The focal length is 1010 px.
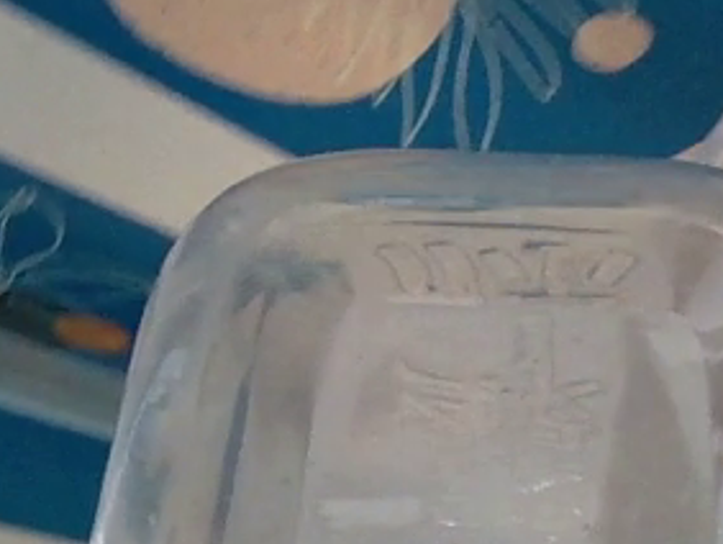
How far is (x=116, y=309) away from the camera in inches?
30.62

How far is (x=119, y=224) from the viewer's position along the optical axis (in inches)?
26.58

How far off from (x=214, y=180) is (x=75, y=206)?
0.10m

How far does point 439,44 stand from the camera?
1.623 feet

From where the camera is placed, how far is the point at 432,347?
3.09 inches

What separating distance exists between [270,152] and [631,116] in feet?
0.66

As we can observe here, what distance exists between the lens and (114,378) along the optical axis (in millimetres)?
892

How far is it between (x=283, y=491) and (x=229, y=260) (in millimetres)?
18

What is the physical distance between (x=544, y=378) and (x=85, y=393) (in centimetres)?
85.0

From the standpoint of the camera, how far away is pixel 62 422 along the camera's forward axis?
2.892 ft

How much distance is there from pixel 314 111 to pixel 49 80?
0.14 meters

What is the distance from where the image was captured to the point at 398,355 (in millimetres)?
78

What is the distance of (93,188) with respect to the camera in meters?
0.64

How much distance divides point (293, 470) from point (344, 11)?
1.423ft

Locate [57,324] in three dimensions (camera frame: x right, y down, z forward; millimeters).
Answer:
(-235, 43, 813)

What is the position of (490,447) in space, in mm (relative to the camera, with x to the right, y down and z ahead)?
(10, 13, 74)

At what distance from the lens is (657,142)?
532 millimetres

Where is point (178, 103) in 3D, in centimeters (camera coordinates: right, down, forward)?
(-9.6, -8.7, 56.0)
